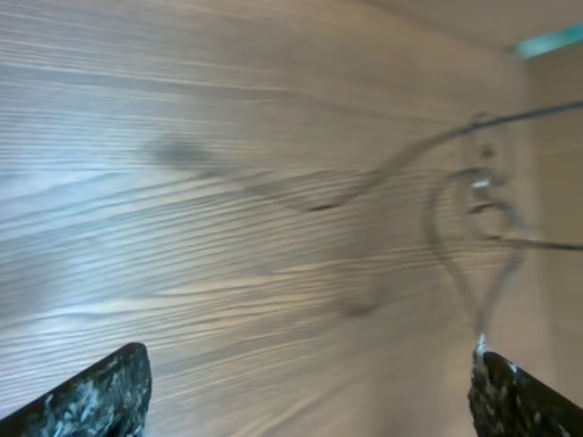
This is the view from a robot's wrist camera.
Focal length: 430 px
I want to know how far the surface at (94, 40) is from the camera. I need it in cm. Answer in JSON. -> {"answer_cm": 41.7}
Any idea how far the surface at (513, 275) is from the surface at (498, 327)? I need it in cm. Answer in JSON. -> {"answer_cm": 11.3}
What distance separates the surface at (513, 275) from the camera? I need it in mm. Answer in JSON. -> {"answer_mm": 839}
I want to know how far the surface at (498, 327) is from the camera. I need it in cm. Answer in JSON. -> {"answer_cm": 79.8}
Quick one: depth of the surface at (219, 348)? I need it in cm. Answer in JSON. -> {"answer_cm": 47.2}
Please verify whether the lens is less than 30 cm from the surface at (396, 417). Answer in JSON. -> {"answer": false}
